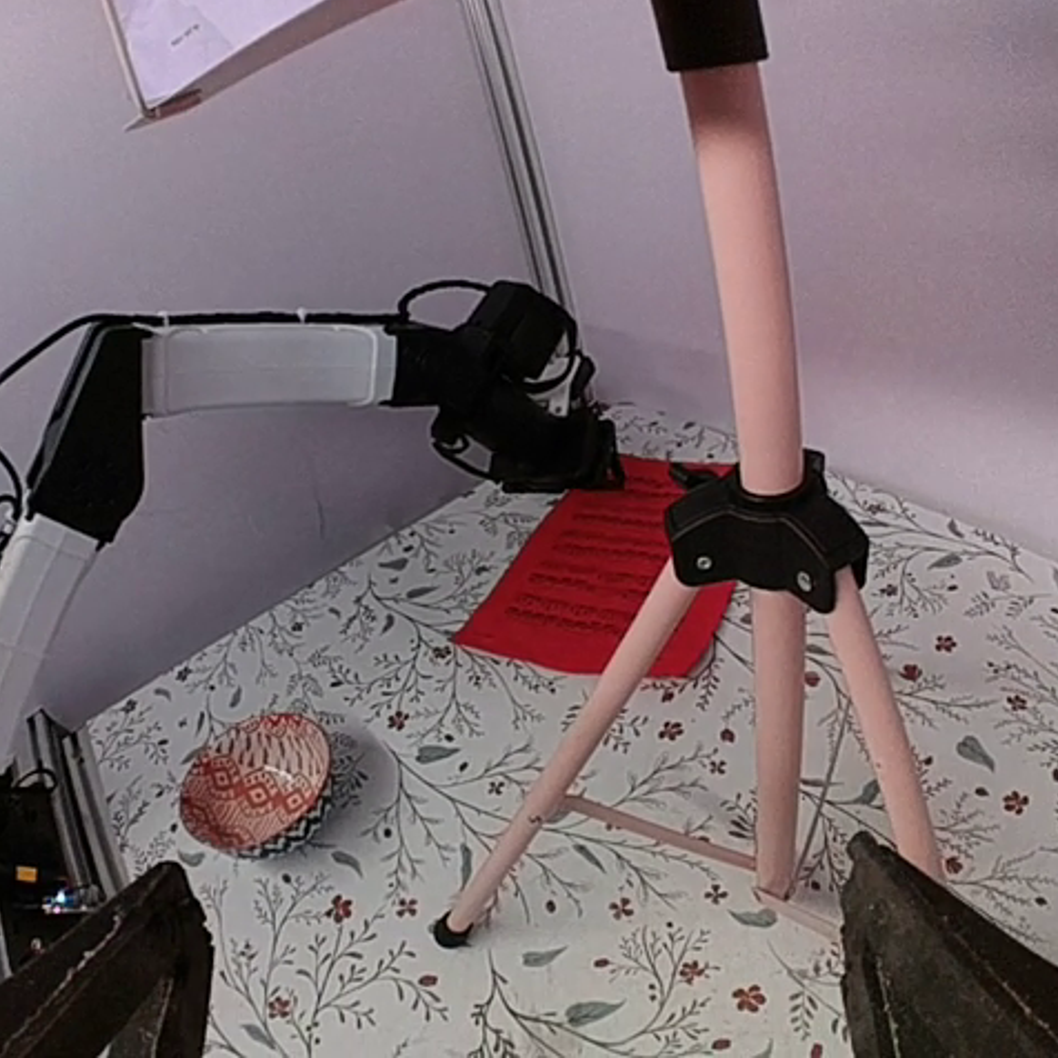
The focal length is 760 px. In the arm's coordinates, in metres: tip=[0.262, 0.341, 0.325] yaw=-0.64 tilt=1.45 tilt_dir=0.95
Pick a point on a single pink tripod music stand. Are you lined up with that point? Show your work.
Single pink tripod music stand: at (754, 281)
Spot straight below the gripper: below the picture
Error right in the picture ~ 0.070 m
Error up in the picture ~ 0.126 m
Picture right, in the arm's axes = (cos(yaw), sin(yaw)) = (cos(-0.64), sin(-0.64)) = (0.802, -0.597)
Picture up, in the arm's axes = (-sin(yaw), cos(yaw)) = (0.597, 0.802)
Move = error right * picture right + error up * picture up = 0.070 * (0.802, -0.597) + 0.126 * (0.597, 0.802) = (0.131, 0.059) m
Target = tip + move = (0.262, 0.341) + (0.131, 0.059) = (0.393, 0.400) m
Distance to move = sqrt(0.131**2 + 0.059**2) = 0.144 m
Lined up (within 0.02 m)? 0.144 >= 0.02, so no
